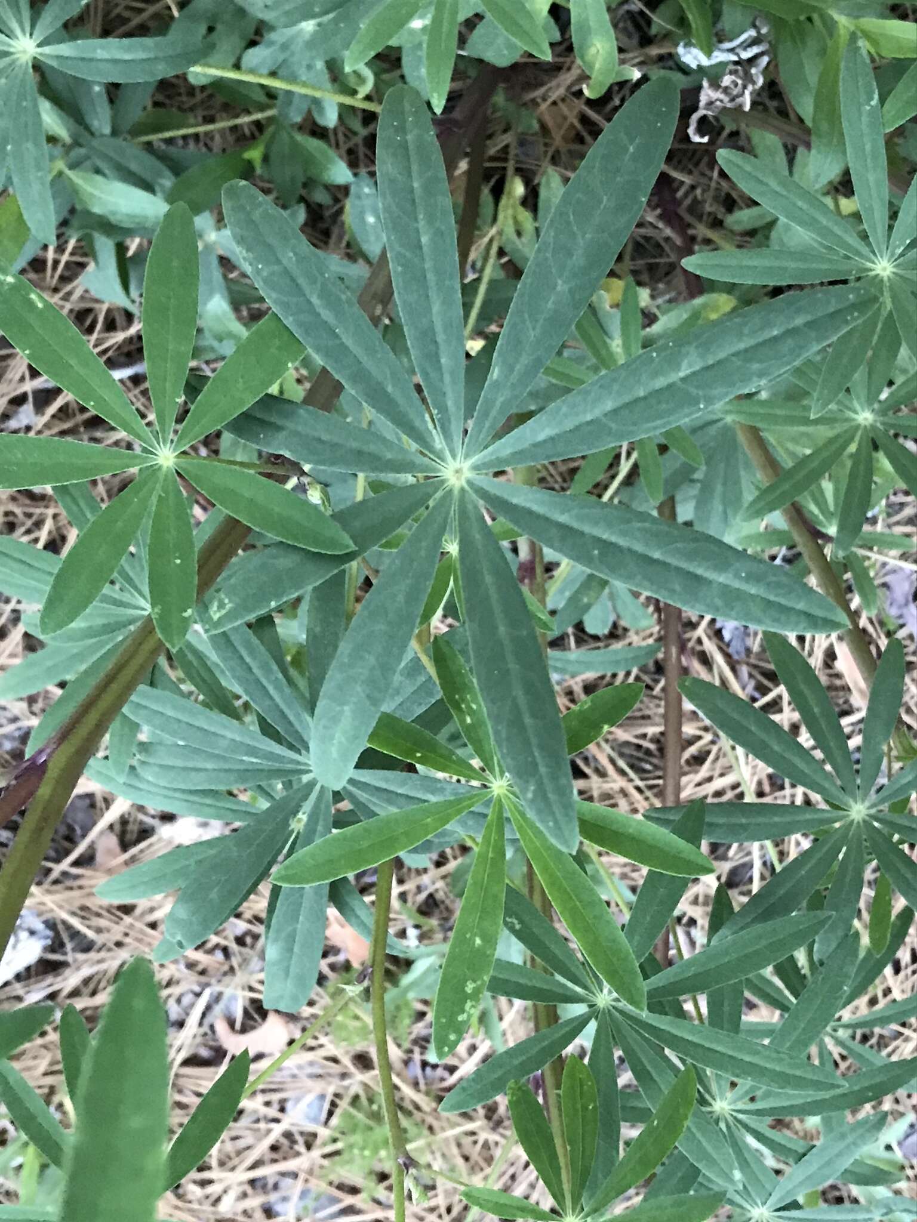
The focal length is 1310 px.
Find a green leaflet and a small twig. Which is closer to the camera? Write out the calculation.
Green leaflet: at (683, 375), depth ≈ 23.7 cm
Small twig: at (284, 86), depth ≈ 34.3 cm
Comparison: 23.7 < 34.3
Closer to the camera: green leaflet
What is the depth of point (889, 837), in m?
0.32
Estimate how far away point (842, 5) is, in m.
0.32
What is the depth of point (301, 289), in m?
0.25
